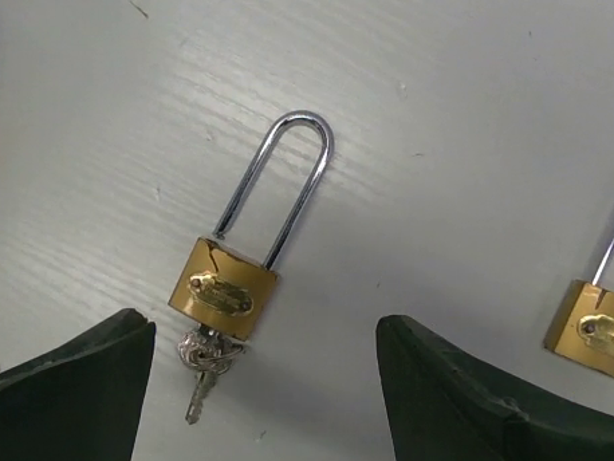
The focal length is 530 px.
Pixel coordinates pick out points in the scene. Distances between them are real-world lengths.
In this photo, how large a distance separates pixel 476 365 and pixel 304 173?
0.10 metres

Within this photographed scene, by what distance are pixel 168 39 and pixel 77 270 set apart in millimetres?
88

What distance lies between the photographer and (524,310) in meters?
0.19

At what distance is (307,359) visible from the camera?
18.8 cm

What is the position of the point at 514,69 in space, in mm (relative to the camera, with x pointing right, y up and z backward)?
(70, 54, -185)

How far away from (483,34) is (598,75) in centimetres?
4.1

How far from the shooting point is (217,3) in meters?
0.18

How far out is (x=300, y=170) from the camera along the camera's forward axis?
185mm

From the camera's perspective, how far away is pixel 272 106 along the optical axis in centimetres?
18.5

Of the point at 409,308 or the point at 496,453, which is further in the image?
the point at 409,308

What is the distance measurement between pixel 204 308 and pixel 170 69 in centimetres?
8.4

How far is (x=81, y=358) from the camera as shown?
9.9 centimetres

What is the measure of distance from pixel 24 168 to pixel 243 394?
0.375 ft

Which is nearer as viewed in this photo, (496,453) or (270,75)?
(496,453)

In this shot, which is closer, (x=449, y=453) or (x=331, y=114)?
(x=449, y=453)

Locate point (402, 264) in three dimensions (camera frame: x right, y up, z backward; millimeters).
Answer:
(33, -12, -187)

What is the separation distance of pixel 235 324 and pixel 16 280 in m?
0.08

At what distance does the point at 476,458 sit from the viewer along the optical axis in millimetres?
81

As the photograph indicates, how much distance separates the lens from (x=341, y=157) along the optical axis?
18.5 cm

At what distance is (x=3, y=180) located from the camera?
0.18m

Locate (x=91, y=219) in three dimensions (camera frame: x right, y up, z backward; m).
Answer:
(-0.078, 0.004, -0.185)
